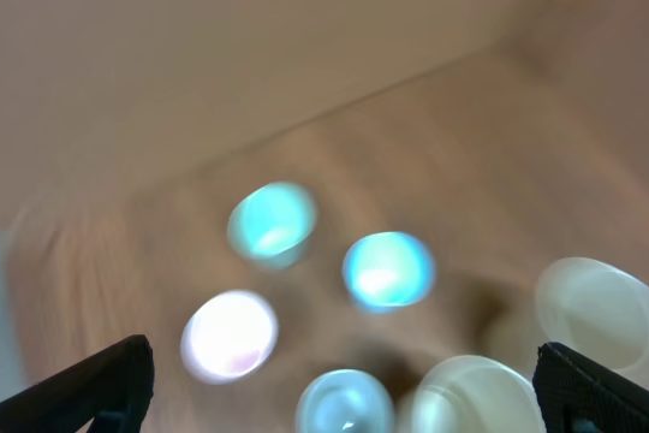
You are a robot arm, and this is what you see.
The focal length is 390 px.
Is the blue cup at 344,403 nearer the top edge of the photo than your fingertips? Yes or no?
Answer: No
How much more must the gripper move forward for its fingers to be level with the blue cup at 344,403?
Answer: 18.5 cm
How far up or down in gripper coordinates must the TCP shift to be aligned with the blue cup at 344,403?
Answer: 25.0 cm down
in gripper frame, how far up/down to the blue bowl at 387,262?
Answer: 15.4 cm down
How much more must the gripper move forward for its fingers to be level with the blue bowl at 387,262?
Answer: 28.3 cm
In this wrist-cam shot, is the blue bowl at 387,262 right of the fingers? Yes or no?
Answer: Yes
